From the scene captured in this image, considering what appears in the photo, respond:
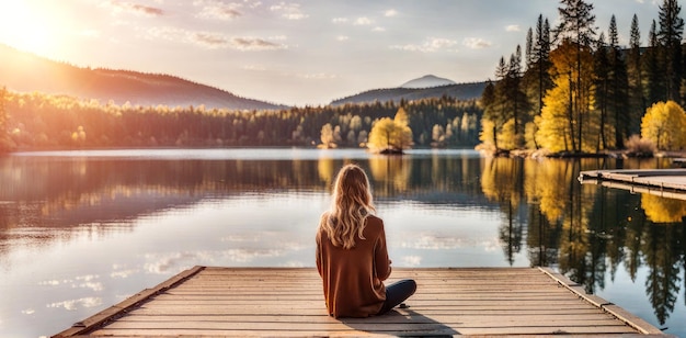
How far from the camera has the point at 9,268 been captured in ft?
50.7

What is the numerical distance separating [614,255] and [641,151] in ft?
199

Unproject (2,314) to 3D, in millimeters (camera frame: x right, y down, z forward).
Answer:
(-5696, 2431, 11461)

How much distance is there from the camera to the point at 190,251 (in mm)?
18031

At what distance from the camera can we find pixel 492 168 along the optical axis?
57000 mm

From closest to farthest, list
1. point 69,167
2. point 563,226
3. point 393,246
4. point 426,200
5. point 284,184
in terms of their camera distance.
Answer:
point 393,246 → point 563,226 → point 426,200 → point 284,184 → point 69,167

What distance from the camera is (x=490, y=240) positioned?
63.7 ft

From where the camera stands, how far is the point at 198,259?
16906 mm

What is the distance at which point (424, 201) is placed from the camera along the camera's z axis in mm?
31203

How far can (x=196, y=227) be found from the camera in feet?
75.0

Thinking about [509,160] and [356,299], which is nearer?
[356,299]

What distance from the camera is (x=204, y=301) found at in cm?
934

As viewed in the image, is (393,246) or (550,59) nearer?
(393,246)

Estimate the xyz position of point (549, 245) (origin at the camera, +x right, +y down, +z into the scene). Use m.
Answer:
(5.61, 2.07, 18.58)

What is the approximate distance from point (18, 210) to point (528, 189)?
24.2 m

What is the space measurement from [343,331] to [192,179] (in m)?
40.2

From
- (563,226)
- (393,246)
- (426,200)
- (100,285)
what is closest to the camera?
(100,285)

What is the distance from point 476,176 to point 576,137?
100ft

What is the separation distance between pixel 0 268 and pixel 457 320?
457 inches

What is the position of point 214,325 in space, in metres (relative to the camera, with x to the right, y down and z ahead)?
(-1.51, 1.84, 8.05)

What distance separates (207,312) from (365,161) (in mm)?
67939

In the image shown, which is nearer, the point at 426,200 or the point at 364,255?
the point at 364,255

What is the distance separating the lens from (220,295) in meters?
9.70
